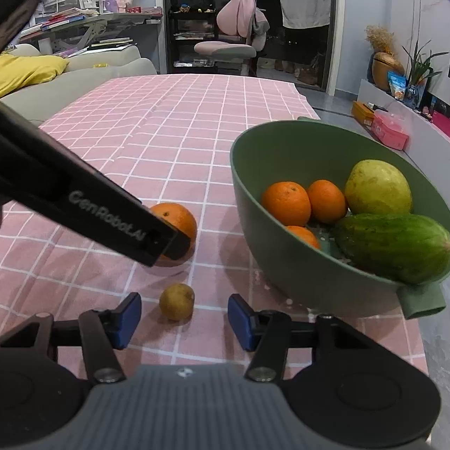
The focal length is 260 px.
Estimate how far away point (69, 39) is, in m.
1.337
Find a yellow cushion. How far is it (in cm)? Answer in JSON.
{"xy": [25, 70], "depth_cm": 81.3}
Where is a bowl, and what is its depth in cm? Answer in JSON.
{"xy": [278, 274], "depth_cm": 15.2}
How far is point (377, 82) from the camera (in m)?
1.493
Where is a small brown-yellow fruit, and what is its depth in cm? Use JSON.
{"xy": [177, 302], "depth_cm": 16.2}
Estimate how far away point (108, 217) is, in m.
0.086
